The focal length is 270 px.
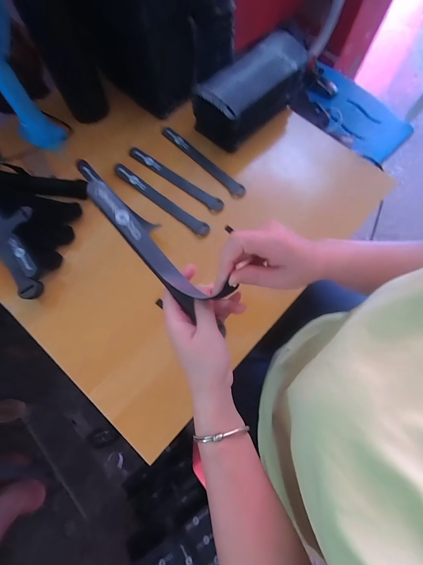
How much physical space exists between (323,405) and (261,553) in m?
0.137

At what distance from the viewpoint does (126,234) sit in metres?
0.267

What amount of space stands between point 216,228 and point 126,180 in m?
0.183

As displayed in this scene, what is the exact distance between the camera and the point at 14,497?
1.950ft

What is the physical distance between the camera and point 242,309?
0.910ft

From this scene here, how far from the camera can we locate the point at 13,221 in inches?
16.13

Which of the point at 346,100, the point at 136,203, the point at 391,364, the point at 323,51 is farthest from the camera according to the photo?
the point at 323,51

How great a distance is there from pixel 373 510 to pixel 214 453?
5.23 inches

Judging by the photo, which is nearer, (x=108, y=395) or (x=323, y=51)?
(x=108, y=395)

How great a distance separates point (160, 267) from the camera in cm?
26.4

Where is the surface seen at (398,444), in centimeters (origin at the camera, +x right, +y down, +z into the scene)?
(10.6, 9.2, 14.5)

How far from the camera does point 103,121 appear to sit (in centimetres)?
55.7

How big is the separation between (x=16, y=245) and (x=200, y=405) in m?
0.360

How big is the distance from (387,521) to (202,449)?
15.1cm

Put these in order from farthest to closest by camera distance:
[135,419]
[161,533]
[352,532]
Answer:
[161,533] → [135,419] → [352,532]

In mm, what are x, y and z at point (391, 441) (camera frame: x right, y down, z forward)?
(104, 92, 146)

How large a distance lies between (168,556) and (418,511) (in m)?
0.634

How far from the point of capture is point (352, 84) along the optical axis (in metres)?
0.744

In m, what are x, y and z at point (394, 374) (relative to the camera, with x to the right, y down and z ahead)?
(0.128, 0.065, 0.180)

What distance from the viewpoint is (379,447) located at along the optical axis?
14.7 centimetres

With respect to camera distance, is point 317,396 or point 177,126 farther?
point 177,126

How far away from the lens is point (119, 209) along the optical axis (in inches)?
10.45

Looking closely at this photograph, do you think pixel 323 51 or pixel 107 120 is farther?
pixel 323 51
